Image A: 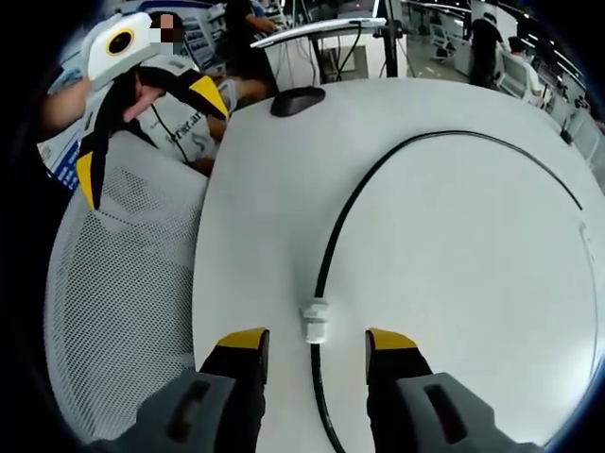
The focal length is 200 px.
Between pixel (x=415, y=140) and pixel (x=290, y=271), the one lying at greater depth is pixel (x=415, y=140).
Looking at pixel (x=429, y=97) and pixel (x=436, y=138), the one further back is pixel (x=429, y=97).
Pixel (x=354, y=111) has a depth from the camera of 26.0 centimeters.
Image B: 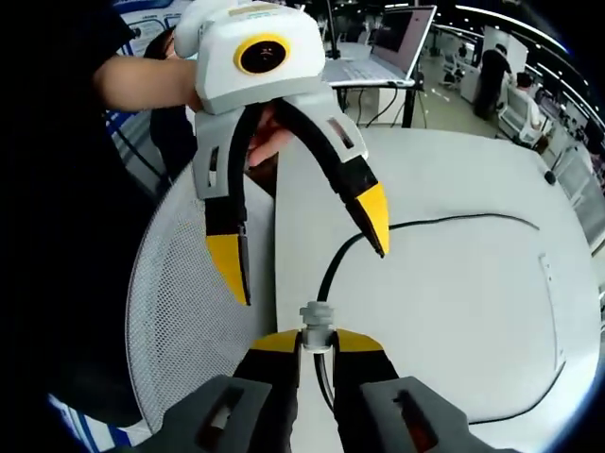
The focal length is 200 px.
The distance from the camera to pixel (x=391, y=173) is 37.2 centimeters.
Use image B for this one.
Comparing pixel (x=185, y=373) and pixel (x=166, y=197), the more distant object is pixel (x=166, y=197).
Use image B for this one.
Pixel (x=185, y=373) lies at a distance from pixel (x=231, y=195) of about 19.9 centimeters.
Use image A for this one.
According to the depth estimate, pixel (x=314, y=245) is 16.9 centimeters from the camera.
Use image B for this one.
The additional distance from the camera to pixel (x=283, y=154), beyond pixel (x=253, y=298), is 16.0 centimeters.
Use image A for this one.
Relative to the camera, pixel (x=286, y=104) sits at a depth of 26.9 centimeters.
